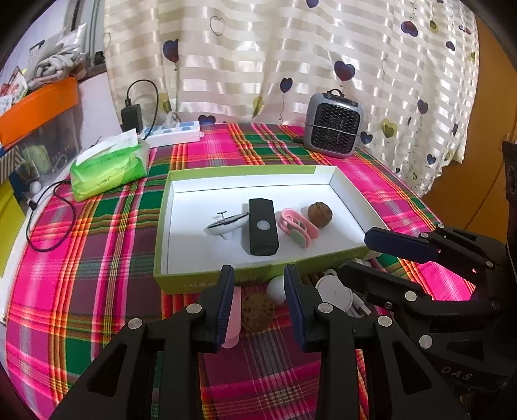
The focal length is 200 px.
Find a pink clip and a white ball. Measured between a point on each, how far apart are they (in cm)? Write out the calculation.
Pink clip: pixel (298, 227), depth ≈ 20.7 cm
White ball: pixel (277, 289), depth ≈ 15.1 cm
Difference across the image ≈ 5.4 cm
Depth difference = 20.7 - 15.1 = 5.6 cm
Straight-line distance = √(difference across the image² + depth difference²) = √(5.4² + 5.6²) = 7.8 cm
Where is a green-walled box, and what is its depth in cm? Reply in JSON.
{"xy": [161, 226], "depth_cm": 17.1}
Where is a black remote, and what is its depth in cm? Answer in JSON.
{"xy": [262, 227], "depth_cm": 19.3}
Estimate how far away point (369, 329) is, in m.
0.064
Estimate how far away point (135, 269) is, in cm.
16.6
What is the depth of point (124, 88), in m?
0.312
